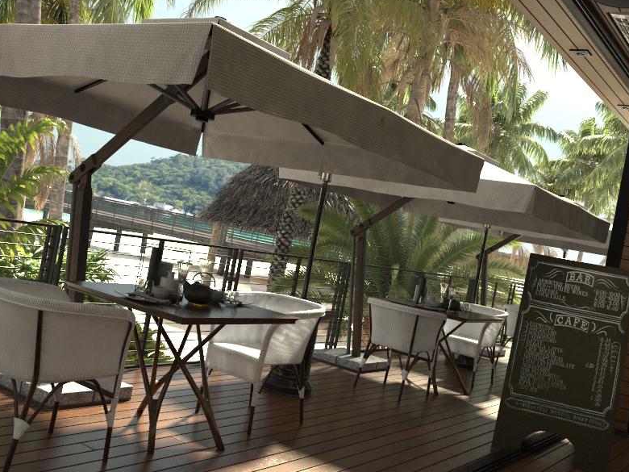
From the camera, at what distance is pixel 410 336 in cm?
591

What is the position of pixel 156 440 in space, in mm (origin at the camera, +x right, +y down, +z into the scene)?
(-850, 1096, 3864)

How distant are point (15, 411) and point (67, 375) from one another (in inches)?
9.6

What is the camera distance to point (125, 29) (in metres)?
2.60

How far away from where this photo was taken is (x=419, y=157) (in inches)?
143

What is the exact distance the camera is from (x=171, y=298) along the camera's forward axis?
3.75m

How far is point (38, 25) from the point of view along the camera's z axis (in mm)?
2915

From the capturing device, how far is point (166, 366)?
18.5ft

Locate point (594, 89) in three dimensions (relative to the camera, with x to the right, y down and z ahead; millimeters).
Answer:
(2532, -1326, 6390)

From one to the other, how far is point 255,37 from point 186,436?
222 centimetres

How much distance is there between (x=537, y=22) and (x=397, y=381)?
11.4 feet

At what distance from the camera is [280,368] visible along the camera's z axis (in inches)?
214

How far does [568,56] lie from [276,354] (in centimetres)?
334

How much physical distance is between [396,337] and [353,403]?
0.73m

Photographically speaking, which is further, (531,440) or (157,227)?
(157,227)

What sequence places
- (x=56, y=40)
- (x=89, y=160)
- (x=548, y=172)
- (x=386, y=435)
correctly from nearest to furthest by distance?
(x=56, y=40)
(x=89, y=160)
(x=386, y=435)
(x=548, y=172)

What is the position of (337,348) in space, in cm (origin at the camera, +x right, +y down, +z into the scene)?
(24, 118, 746)

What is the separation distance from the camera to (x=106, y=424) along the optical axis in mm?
3971

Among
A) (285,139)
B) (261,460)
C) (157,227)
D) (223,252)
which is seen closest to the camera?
(261,460)

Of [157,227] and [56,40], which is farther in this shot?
[157,227]

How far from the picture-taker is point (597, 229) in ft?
21.9

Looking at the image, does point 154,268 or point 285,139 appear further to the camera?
point 285,139

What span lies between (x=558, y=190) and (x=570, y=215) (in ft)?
168
